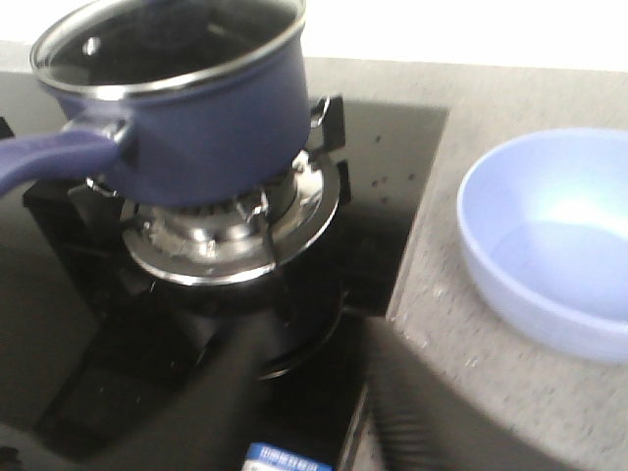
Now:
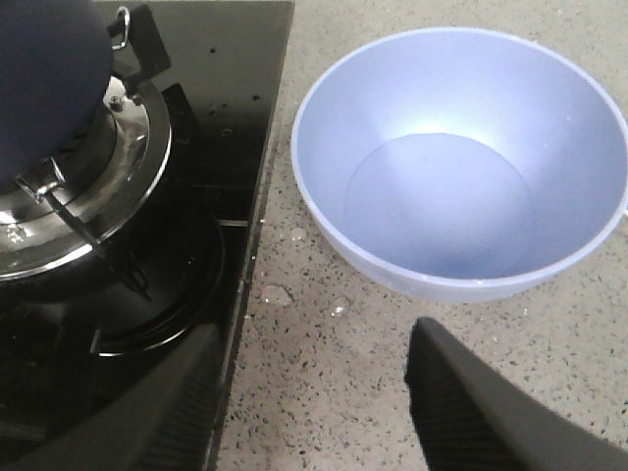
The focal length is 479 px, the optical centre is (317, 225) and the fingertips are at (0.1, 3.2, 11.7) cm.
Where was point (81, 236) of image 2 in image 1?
[269, 255]
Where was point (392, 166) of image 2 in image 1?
[532, 244]
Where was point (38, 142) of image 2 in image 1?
[261, 170]
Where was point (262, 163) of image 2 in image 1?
[412, 226]
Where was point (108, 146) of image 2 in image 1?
[289, 198]
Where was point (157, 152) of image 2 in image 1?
[327, 207]
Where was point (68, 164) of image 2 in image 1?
[268, 198]
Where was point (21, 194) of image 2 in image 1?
[225, 217]
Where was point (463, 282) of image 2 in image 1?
[612, 325]
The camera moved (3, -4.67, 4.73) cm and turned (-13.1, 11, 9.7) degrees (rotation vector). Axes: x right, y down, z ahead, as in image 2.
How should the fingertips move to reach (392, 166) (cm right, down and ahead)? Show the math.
In image 1: (532, 244)
Lens distortion: small
Corrected for the turn = (532, 244) rotated by (13.1, -11, -9.7) degrees = (424, 108)
Disparity in y = 108 - 166 = -58 px
Pixels from centre = 108 - 225 = -117 px
Depth = (focal length * move down - pixels from centre * move ahead) / disparity = (479 * (-4.67) - (-117) * 4.73) / (-58) = (-2236.93 - (-553.41)) / (-58) = -1683.52 / (-58) = 29.0 cm
Right of the camera = (x - centre x) * depth / focal length = (392 - 317) * 29.0 / 479 = 4.5 cm
Down from the camera = (y - centre y) * depth / focal length = (166 - 225) * 29.0 / 479 = -3.6 cm
Offset = (right, down, depth) - fingertips = (4.5, -3.6, 29.0) - (0.1, 3.2, 11.7) = (4.4, -6.8, 17.3) cm
If I closed now, would that point be between the fingertips? no
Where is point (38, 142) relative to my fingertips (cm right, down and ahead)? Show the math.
In image 1: (261, 170)
Lens distortion: small
Corrected for the turn = (261, 170) rotated by (13.1, -11, -9.7) degrees = (139, 69)
Disparity in x = 139 - 38 = 101 px
Pixels from centre = 139 - 317 = -178 px
Depth = (focal length * move right - pixels from centre * move ahead) / disparity = (479 * 3 - (-178) * 4.73) / 101 = (1437 - (-841.94)) / 101 = 2278.94 / 101 = 22.6 cm
Right of the camera ≈ -13.0 cm
Down from the camera ≈ -3.9 cm
Offset = (right, down, depth) - fingertips = (-13.0, -3.9, 22.6) - (0.1, 3.2, 11.7) = (-13.1, -7.1, 10.9) cm
If I closed now, would that point be between the fingertips? no
